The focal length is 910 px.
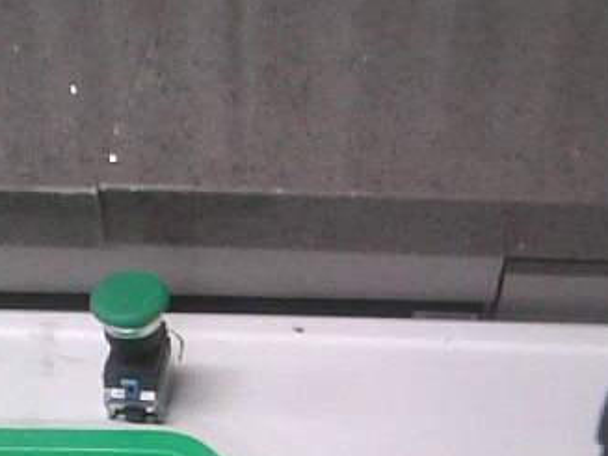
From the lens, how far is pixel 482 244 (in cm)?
50.4

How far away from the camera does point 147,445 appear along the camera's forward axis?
42.4 centimetres

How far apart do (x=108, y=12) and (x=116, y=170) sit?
0.685 feet

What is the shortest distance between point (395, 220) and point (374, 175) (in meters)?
0.027

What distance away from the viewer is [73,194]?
48.2cm

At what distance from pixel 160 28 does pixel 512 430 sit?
35.9cm

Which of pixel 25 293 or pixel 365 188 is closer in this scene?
pixel 365 188

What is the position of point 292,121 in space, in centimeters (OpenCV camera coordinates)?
(-0.7, -6.3, 54.3)

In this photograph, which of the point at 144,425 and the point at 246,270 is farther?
the point at 246,270

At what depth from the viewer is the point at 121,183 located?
1.596ft

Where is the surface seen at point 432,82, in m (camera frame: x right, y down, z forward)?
(0.082, -0.092, 0.589)

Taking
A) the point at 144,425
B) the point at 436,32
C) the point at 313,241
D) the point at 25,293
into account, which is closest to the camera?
the point at 144,425

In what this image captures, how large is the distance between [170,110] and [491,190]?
19.7cm

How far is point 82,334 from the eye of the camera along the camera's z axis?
52.7cm

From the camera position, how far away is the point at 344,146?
524mm

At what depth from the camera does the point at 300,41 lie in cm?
63.1

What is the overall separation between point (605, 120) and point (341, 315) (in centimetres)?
19.6

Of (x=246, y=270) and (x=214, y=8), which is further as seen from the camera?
(x=214, y=8)

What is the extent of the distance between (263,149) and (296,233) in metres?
0.054

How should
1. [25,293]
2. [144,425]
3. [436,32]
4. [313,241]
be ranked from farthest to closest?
[436,32], [25,293], [313,241], [144,425]

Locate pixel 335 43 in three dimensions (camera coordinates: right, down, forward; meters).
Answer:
(0.021, -0.126, 0.629)

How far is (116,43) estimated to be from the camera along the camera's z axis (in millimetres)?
620

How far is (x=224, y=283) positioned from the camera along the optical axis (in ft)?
1.775
